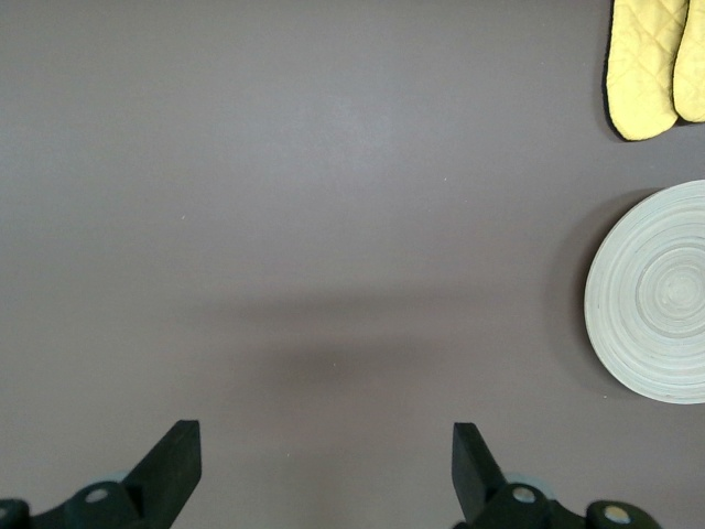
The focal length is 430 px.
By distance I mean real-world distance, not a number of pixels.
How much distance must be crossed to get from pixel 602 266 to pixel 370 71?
0.390 meters

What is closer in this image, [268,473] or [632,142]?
[632,142]

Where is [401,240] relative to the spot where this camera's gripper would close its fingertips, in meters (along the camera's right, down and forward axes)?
(0.070, -0.100, 0.399)

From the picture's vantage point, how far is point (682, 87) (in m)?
0.528

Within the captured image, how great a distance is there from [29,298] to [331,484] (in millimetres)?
487

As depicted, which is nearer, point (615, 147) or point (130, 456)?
point (615, 147)

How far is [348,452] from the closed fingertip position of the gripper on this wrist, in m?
0.489

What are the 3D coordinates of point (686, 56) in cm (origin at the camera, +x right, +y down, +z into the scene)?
(40.6, -26.0, 52.1)

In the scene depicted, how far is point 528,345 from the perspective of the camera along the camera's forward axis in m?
0.591

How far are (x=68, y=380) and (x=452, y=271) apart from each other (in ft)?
1.791

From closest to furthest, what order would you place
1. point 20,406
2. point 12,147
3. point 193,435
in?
point 193,435 → point 12,147 → point 20,406

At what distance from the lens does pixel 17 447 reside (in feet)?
1.959

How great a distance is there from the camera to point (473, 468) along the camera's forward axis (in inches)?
4.77

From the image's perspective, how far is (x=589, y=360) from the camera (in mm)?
598

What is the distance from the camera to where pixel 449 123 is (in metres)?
0.541

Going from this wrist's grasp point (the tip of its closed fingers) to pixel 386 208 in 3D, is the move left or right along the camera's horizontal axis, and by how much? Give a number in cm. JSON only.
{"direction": "right", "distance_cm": 4.9}

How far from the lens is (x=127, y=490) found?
11.0 centimetres

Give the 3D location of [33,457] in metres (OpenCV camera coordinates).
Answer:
(-0.457, 0.267, 0.600)

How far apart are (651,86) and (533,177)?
0.594 feet

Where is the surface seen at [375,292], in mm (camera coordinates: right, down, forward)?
(26, 31, 574)

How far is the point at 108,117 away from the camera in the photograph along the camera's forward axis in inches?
20.82

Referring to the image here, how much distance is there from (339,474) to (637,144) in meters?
0.606

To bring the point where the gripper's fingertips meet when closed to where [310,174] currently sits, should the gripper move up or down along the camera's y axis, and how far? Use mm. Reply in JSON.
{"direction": "up", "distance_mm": 183}

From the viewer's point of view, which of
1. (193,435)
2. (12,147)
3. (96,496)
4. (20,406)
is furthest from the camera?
(20,406)

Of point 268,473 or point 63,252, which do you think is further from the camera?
point 268,473

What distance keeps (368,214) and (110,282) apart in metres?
0.353

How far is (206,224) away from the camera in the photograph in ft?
1.816
